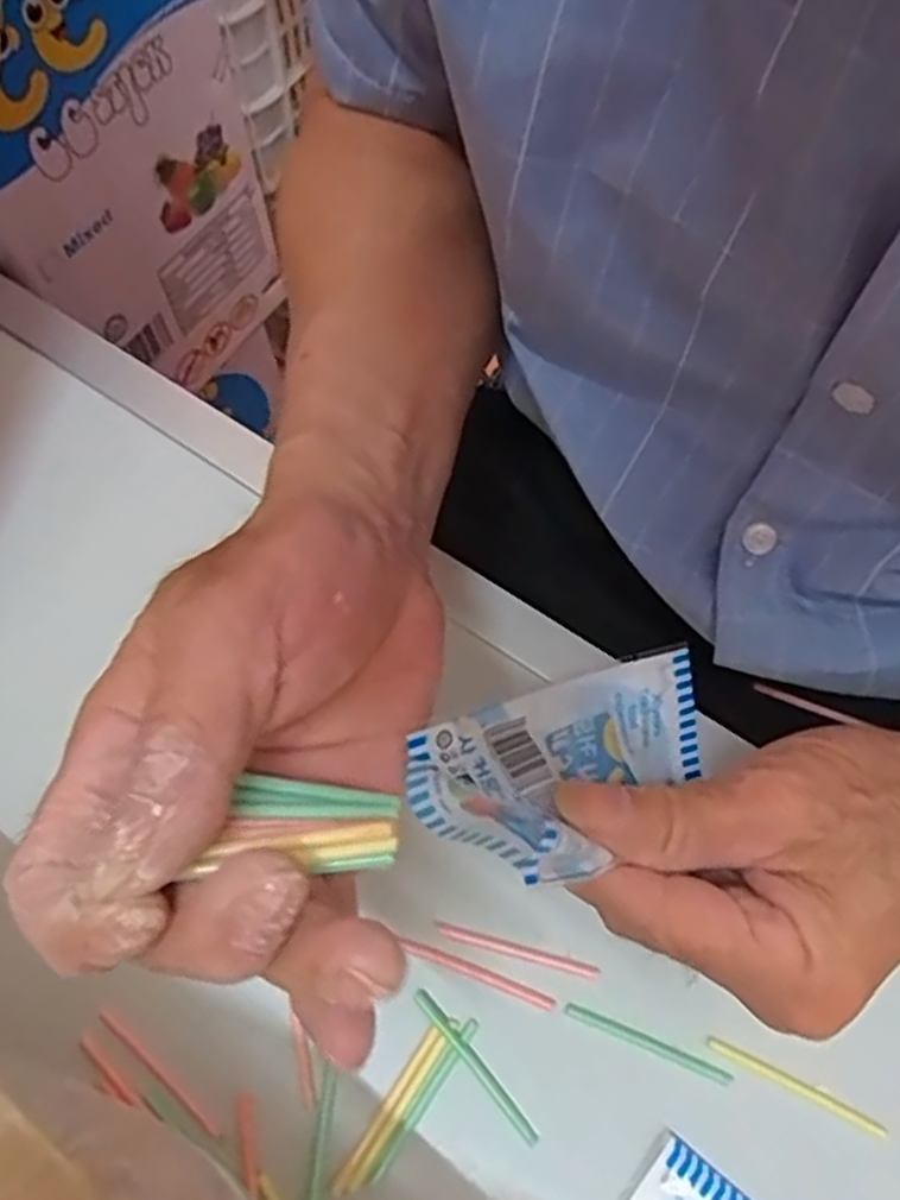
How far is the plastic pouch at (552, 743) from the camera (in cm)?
25.9
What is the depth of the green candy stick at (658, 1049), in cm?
30.8
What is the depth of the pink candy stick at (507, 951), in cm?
32.5
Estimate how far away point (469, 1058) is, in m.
0.306
